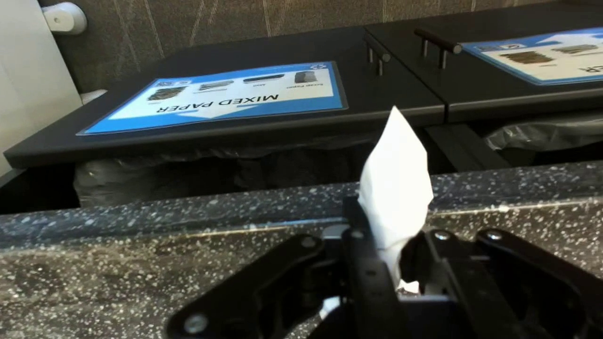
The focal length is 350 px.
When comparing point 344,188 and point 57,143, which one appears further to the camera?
point 57,143

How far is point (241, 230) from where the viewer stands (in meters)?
0.177

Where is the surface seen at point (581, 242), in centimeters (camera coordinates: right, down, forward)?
(14.3, 3.6, 17.7)

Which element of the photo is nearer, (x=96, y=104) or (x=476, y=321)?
(x=476, y=321)

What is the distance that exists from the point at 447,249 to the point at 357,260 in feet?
0.113

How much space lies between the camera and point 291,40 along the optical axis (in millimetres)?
776

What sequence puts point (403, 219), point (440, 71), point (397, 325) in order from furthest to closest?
point (440, 71), point (403, 219), point (397, 325)

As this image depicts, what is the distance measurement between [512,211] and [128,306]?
0.219 m

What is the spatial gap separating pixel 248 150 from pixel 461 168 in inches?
8.28

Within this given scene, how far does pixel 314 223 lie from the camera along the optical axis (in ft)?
0.571

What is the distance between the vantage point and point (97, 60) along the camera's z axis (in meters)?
0.961

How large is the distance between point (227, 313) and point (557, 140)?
1.170 feet

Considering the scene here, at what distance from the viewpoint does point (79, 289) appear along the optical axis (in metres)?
0.200

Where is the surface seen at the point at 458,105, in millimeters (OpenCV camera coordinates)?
(148, -63, 329)

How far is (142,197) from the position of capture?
44.5 centimetres

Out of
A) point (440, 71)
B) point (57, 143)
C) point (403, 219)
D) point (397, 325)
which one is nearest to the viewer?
point (397, 325)

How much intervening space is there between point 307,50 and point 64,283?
56.2 cm

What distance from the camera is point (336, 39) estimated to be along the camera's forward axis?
2.377 feet

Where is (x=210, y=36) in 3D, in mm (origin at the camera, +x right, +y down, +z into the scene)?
(-245, -361, 919)

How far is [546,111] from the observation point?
32.6 centimetres

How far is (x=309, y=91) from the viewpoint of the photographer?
0.417 metres

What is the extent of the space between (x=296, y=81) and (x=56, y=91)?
29.98 inches

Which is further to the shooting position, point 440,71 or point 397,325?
point 440,71
